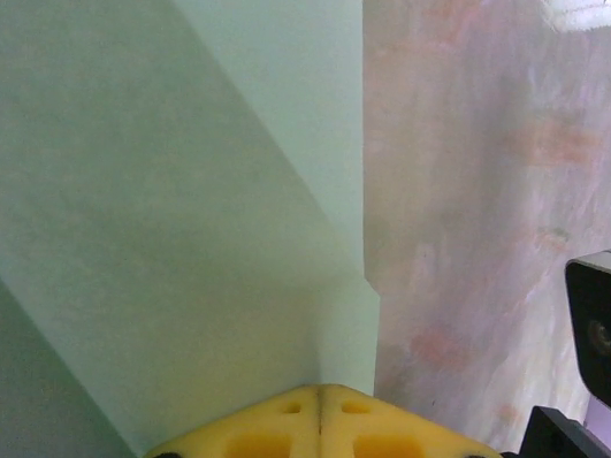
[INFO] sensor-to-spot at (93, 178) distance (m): 0.055
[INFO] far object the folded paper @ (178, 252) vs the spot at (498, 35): spot at (498, 35)
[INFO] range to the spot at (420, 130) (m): 0.110
